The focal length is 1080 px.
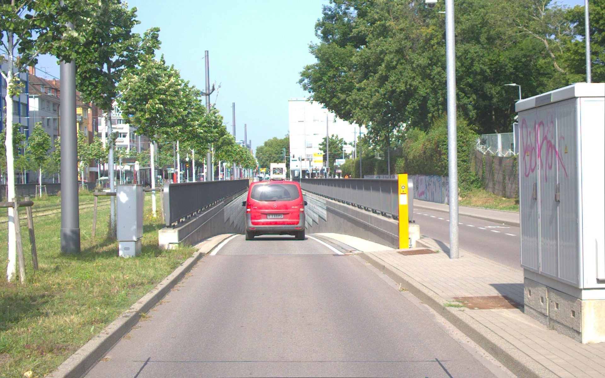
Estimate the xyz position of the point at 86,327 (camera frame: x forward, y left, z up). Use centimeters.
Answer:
(1039, 206, -136)

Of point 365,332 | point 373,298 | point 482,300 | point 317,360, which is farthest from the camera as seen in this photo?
point 373,298

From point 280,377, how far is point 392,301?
5.63 metres

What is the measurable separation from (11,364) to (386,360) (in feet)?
10.2

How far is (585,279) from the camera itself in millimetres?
8974

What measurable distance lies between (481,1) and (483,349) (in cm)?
7154

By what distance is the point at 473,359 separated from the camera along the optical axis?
952cm

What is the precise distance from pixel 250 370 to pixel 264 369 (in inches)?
5.9

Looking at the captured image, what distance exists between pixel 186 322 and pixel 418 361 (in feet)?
11.0

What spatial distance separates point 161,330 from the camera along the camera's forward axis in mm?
11124

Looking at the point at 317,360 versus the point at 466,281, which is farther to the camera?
the point at 466,281

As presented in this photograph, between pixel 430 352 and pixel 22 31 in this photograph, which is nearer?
pixel 430 352

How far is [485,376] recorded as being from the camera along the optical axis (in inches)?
335

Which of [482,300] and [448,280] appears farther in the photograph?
[448,280]

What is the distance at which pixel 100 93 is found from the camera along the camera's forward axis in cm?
2493

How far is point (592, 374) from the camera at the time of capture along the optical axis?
7884 millimetres

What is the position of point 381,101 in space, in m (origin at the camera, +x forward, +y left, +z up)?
(79.15, -5.96, 6.10)

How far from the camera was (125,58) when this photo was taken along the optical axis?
25.0 metres

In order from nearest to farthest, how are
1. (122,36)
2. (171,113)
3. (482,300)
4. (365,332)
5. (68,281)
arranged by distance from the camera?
(365,332), (482,300), (68,281), (122,36), (171,113)

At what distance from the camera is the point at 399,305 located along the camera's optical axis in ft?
44.1

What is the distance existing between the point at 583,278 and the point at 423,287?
19.0 feet

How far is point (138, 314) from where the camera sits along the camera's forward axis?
11486 mm

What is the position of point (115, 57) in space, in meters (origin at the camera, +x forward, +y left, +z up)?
(24.81, 4.26, 2.92)
